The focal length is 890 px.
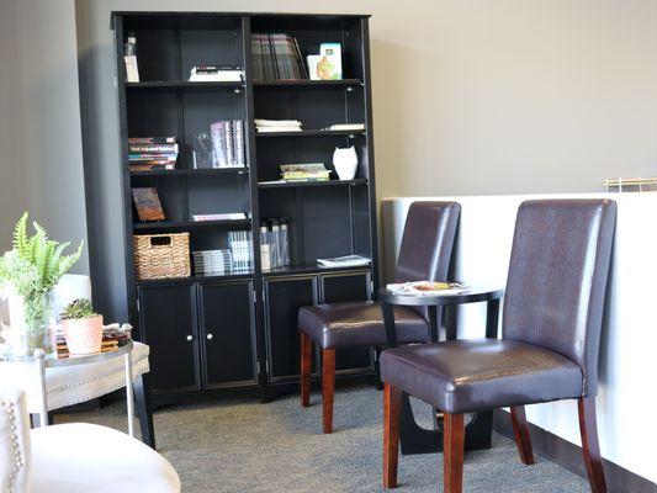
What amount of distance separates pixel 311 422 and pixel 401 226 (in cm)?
124

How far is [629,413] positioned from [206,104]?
2.84m

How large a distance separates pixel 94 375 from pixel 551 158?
3.23 m

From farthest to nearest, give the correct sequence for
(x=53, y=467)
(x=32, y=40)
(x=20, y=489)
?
1. (x=32, y=40)
2. (x=53, y=467)
3. (x=20, y=489)

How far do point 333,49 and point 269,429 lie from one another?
2012 mm

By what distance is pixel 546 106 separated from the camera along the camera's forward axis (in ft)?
17.7

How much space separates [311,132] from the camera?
15.1 ft

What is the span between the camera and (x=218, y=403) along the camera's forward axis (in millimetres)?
4548

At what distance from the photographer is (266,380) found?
14.9 ft

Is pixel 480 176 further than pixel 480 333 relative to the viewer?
Yes

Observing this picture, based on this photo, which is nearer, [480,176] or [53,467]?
[53,467]

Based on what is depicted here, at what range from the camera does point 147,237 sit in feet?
14.6

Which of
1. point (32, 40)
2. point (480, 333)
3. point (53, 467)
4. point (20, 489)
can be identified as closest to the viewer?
point (20, 489)

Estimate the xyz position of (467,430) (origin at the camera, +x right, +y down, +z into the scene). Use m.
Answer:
(0.54, 0.72, 3.48)

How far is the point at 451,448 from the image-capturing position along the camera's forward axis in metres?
2.67

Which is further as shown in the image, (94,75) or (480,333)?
(94,75)

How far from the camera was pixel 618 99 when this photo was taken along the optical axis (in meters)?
5.55

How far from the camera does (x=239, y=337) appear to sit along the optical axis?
178 inches

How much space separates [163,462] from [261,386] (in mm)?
2508

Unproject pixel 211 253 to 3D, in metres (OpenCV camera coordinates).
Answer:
(-0.61, 0.04, 4.65)

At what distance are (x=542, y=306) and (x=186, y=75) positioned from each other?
8.41 feet

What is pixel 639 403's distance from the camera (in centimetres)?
281

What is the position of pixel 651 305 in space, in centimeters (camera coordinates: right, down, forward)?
(99, 18, 272)
